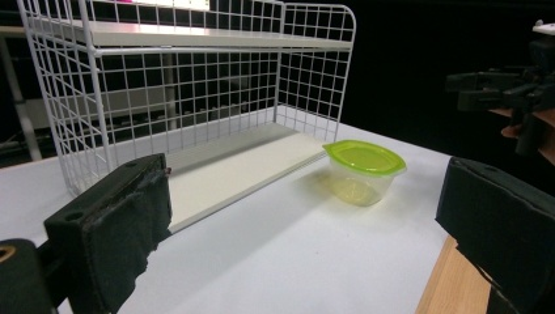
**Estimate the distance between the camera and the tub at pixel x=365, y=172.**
Estimated at 35.2 centimeters.

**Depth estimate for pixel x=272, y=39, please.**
It's 32.6 centimeters away.

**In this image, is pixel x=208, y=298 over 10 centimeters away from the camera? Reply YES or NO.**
YES

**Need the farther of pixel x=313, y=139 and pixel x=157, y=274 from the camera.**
The farther one is pixel x=313, y=139.

